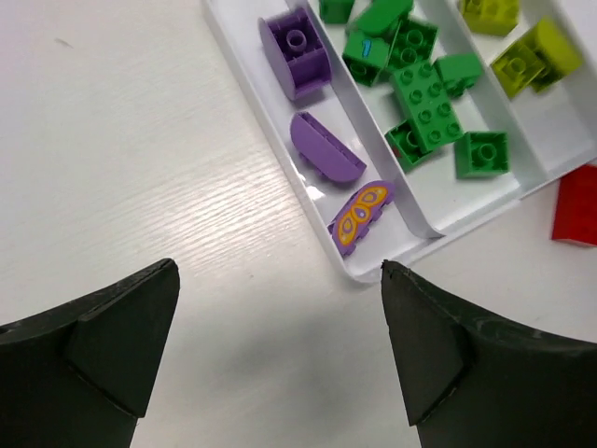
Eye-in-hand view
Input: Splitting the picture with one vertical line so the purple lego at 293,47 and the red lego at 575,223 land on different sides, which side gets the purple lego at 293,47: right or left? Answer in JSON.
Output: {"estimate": "left"}
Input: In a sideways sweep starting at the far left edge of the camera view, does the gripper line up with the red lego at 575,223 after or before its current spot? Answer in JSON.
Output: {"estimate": "after"}
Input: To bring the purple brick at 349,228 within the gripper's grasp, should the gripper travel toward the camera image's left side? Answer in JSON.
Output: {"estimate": "no"}
